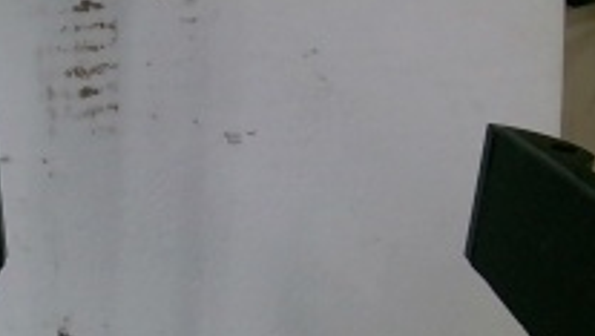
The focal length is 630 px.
**Which sits closer to the camera, pixel 561,173 or pixel 524,110, in this frame? Tell me briefly.**
It looks like pixel 561,173 is nearer.

**Give the depth of pixel 291,47 relative to the camera. Measure in inches. Tell me briefly.**
Around 12.8 inches.

**Is pixel 4,328 less than 9 inches away from where the picture was taken?**
No

**What's the depth to pixel 191,302? Measure in inches. Tell me briefly.**
13.2 inches.

**Let me know the depth of pixel 24,18. Measure in inches. Tell me briefly.**
12.3 inches.

**Quick check: how far is pixel 524,110 from pixel 24,18? Measure in inches. Tell me briefly.**
roughly 10.3 inches

**distance camera pixel 217,30
Measure in inches. Tell me briefly.**
It's about 12.6 inches away.

